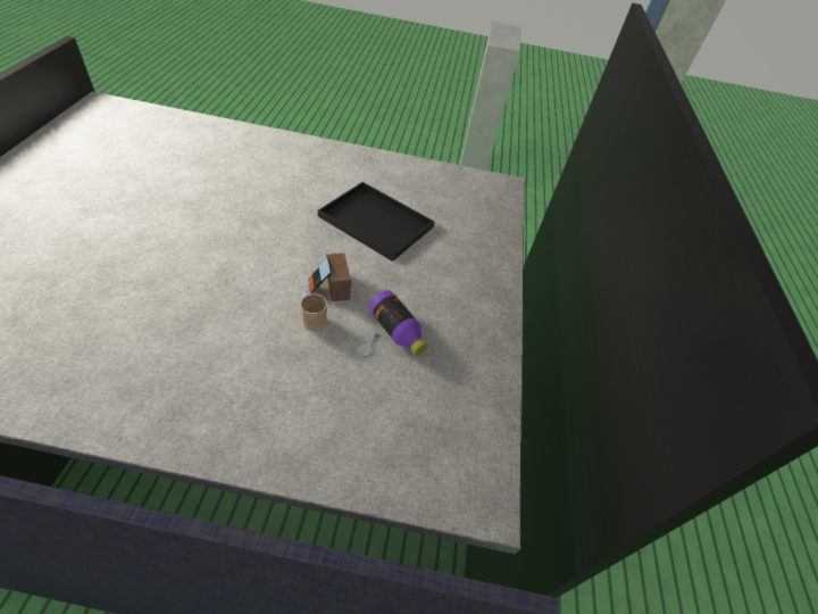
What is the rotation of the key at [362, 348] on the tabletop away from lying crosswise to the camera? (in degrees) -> approx. 59 deg
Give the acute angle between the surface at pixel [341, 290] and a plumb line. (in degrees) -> approx. 0 deg
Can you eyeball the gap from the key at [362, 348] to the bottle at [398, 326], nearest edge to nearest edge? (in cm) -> approx. 1.5 cm
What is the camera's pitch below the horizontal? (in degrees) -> approx. 48 deg
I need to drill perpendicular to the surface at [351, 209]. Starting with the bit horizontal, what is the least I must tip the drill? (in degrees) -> approx. 90 deg
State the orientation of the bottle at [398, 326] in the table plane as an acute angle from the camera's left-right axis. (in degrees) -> approx. 55 deg
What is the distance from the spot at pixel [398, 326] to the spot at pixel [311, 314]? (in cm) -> approx. 16.0 cm
